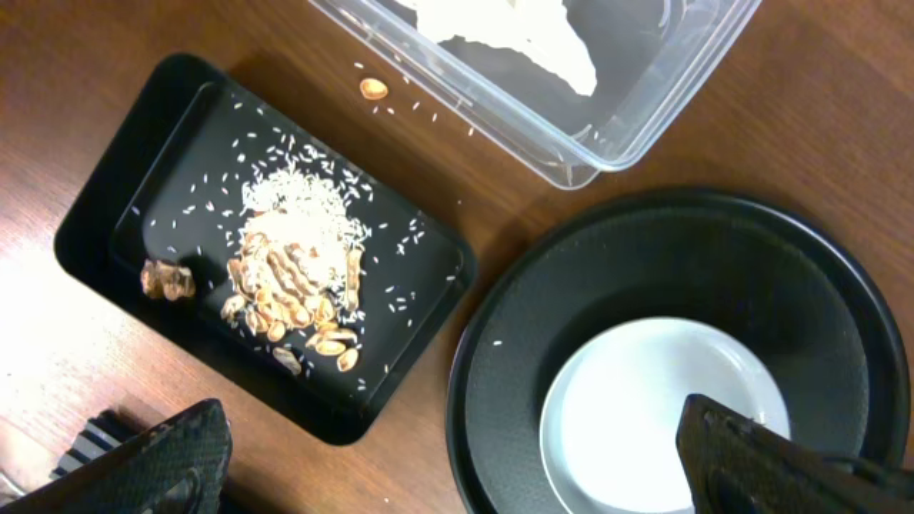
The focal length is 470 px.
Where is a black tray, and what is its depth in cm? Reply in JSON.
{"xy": [186, 123], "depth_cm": 36.5}
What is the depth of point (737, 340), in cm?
38.0
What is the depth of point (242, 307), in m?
0.377
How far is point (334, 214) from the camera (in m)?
0.370
